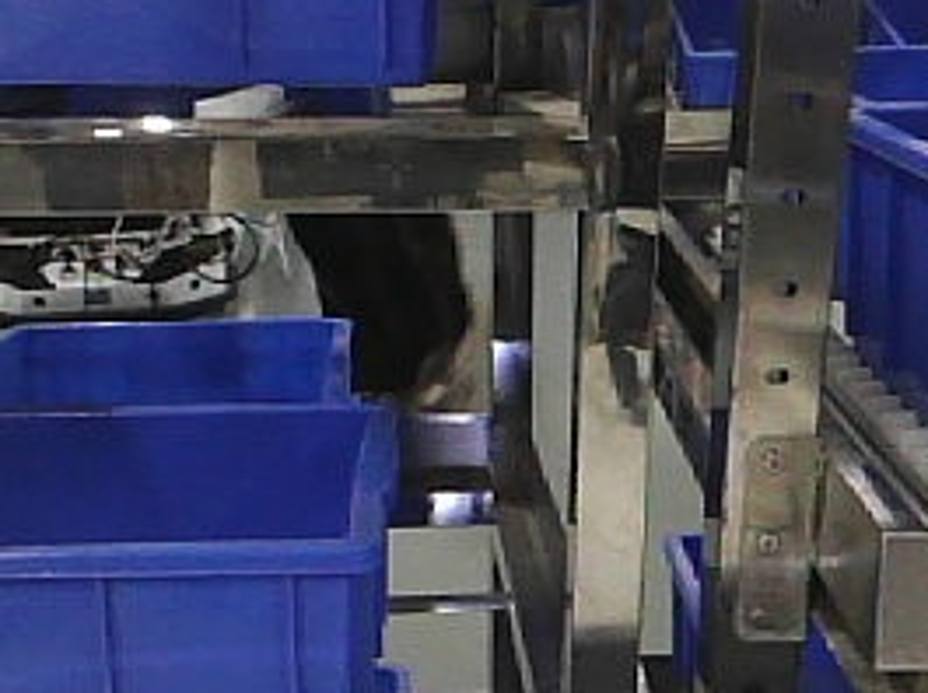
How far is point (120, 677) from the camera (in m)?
0.923
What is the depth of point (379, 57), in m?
1.217
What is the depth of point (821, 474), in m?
0.921
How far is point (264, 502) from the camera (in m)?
1.236
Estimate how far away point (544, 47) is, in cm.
150.4
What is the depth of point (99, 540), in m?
1.221
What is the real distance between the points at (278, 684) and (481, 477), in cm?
77.5
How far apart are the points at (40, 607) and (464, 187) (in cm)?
32.3
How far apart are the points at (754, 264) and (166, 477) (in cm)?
51.9
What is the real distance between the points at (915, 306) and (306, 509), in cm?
45.1
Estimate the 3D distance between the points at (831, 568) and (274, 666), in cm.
31.2
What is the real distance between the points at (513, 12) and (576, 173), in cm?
72.4
